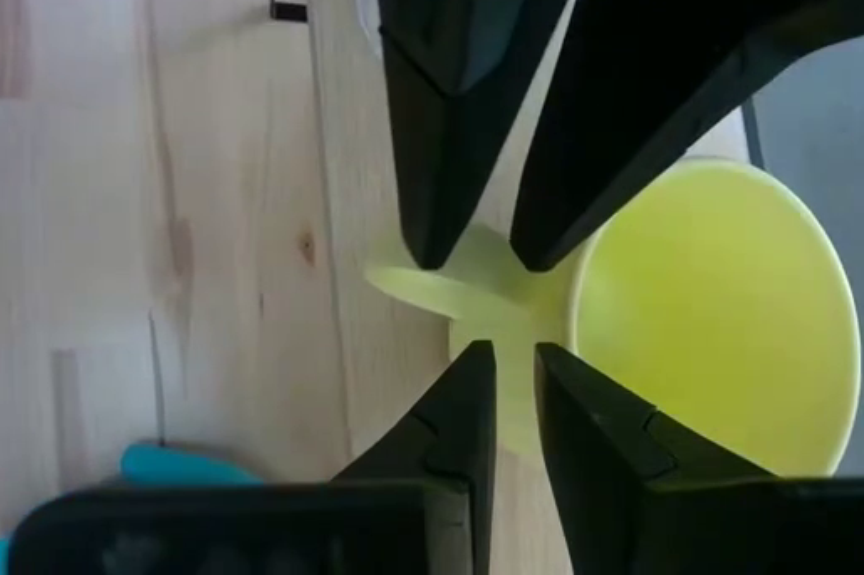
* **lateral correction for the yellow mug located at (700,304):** right
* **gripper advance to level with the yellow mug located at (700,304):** 1.9 inches
